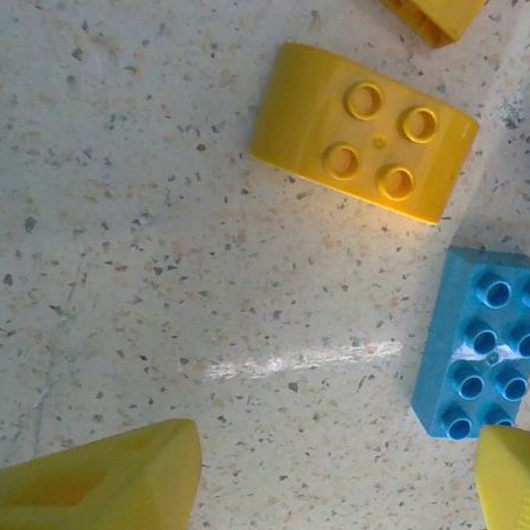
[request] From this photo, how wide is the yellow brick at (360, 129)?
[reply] 0.031m
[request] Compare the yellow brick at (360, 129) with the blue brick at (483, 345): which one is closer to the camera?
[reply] the yellow brick
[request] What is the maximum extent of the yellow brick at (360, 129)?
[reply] 0.059m
